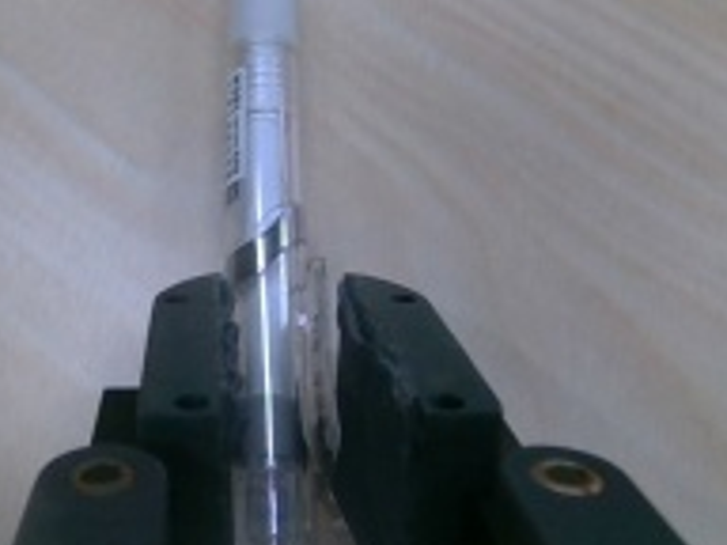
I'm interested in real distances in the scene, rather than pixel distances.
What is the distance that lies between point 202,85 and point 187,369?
0.240ft

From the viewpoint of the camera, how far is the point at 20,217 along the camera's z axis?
12.0cm

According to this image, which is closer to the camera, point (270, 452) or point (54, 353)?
point (270, 452)

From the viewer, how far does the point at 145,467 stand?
6.5 cm

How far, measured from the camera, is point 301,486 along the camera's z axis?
0.088m

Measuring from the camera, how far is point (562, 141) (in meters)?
0.140

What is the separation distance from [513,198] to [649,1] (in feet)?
0.166

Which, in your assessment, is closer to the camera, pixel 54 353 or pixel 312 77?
pixel 54 353

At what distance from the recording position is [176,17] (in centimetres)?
14.3

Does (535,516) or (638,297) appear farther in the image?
(638,297)

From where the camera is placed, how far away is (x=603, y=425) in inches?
4.66

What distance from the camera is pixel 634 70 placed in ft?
0.489

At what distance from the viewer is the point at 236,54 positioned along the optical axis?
13.6 centimetres

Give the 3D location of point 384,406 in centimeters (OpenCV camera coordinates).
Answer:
(0.2, 1.3, 7.8)

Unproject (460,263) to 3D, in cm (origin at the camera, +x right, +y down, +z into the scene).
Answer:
(1.4, -0.1, 12.7)

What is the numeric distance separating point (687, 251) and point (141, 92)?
8.8 cm

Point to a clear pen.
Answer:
(263, 225)

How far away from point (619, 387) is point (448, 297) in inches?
1.02
